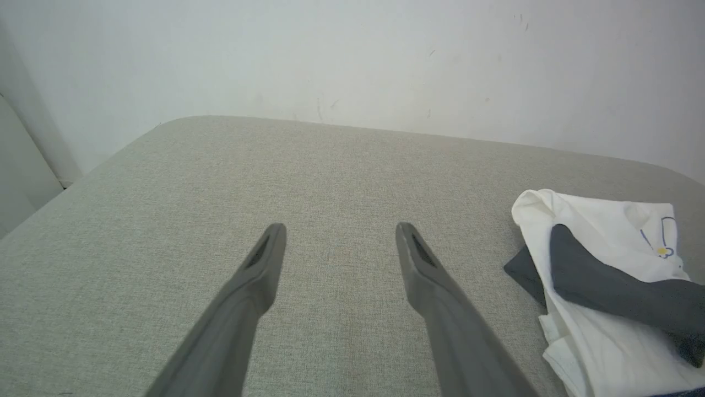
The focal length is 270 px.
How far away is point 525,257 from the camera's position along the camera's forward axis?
0.768 ft

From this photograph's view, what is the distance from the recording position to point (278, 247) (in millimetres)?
92

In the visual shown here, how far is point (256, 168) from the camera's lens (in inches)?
13.54

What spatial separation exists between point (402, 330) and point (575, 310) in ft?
0.424

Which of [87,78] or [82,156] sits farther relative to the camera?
[82,156]

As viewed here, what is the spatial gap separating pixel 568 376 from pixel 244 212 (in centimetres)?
28.8

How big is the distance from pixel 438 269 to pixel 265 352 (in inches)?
6.32

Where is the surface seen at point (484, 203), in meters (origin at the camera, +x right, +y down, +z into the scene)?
(0.152, 0.012, 0.308)

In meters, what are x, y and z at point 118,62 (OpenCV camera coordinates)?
(-0.527, -0.297, 0.593)

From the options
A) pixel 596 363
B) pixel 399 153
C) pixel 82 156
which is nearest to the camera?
pixel 596 363

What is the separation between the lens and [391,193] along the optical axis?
312 millimetres

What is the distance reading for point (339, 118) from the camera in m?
0.663

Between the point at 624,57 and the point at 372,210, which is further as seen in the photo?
the point at 624,57

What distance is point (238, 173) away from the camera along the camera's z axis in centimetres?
33.4

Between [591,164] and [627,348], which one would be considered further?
[591,164]

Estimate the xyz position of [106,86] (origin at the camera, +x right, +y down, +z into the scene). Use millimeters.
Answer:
(-587, -256, 628)

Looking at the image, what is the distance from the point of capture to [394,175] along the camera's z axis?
0.344 metres

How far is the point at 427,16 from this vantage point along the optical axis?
1.736 ft

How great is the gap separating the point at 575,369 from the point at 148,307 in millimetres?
302

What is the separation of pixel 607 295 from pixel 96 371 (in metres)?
0.358

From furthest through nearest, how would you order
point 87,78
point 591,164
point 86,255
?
point 87,78 → point 591,164 → point 86,255

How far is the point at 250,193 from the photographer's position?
11.88 inches

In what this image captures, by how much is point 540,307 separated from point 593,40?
2.083ft
